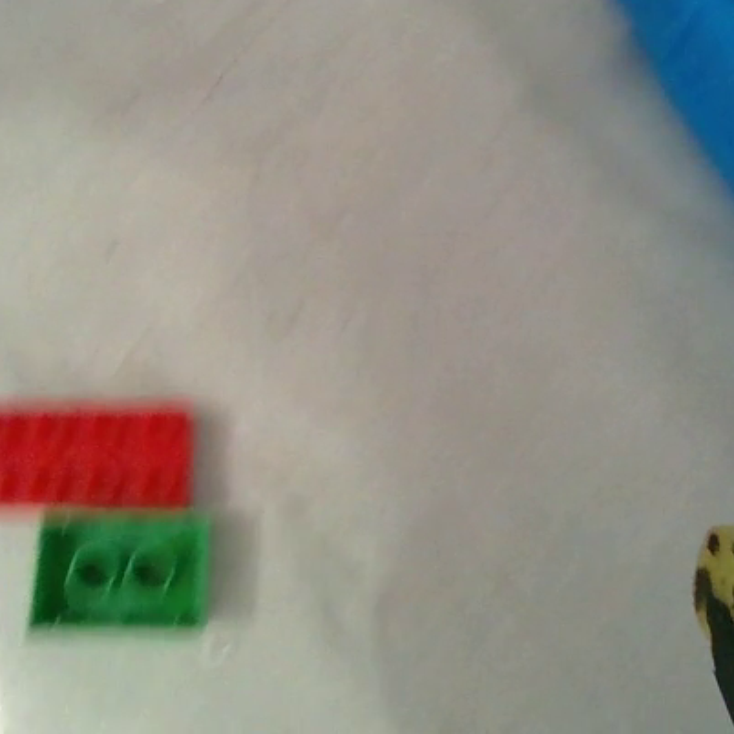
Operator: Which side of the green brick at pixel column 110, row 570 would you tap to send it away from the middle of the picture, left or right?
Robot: right
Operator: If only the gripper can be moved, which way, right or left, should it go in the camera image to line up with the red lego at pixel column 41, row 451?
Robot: left
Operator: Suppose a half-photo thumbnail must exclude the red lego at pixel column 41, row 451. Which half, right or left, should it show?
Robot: right
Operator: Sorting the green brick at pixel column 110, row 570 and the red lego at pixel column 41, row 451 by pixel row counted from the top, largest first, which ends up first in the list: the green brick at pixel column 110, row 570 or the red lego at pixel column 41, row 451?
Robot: the green brick
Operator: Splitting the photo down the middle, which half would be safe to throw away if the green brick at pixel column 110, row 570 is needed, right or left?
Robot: right
